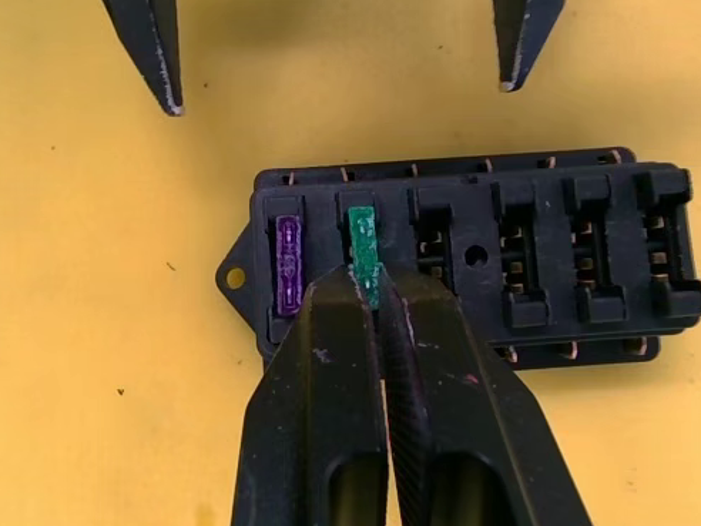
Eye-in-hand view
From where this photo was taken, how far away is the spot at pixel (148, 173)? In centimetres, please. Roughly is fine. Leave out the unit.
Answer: 13
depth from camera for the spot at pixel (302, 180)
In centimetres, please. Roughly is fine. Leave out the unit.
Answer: 12
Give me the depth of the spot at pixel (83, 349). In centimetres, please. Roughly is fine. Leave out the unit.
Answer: 12
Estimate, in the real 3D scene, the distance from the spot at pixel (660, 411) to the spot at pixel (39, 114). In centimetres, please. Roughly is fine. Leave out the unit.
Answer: 16
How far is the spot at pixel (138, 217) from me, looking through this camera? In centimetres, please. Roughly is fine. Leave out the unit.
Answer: 13
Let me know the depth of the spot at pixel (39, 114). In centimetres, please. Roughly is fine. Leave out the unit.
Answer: 13
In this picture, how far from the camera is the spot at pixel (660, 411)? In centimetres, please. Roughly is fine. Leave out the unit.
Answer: 13
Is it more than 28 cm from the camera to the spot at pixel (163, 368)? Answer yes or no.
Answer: No
